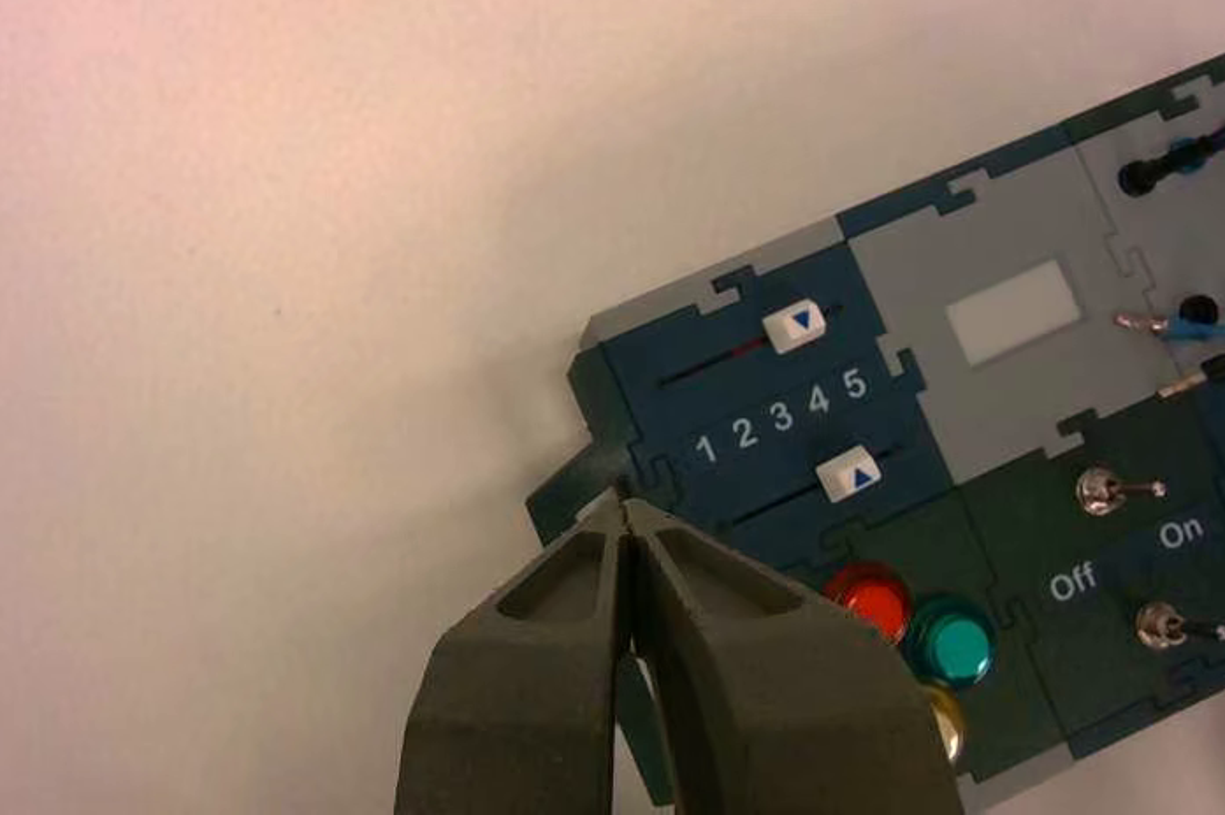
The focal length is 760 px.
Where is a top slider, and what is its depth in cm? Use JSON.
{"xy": [797, 324], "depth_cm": 26.2}
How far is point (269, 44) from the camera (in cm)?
36.3
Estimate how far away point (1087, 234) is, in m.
0.29
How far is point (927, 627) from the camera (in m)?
0.27
